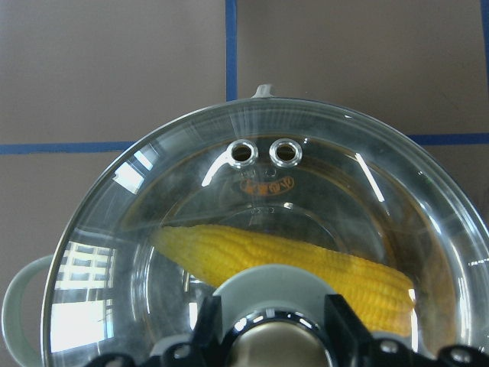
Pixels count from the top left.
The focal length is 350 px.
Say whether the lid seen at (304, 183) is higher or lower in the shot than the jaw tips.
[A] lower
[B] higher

B

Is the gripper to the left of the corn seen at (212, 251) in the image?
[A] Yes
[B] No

B

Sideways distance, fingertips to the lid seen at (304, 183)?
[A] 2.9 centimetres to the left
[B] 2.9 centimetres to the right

B

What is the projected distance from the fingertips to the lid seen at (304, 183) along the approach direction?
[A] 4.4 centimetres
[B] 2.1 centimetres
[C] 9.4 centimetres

C

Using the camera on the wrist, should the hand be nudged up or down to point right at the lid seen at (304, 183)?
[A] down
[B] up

B

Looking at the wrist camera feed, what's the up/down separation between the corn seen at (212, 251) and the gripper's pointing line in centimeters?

0.7 centimetres up

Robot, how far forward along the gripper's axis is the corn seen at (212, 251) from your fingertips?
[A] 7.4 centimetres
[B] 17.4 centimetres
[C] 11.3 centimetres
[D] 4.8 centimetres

A

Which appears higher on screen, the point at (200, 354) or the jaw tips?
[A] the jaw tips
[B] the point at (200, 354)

A

